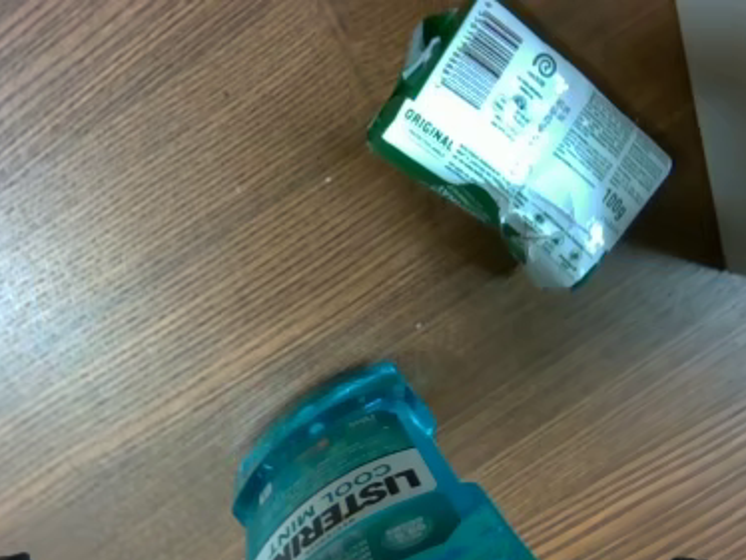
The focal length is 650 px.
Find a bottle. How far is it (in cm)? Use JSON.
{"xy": [360, 559], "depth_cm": 13.9}
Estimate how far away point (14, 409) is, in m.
0.23
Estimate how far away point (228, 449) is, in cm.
25.1
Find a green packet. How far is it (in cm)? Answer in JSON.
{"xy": [527, 140], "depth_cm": 19.9}
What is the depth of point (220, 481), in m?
0.25
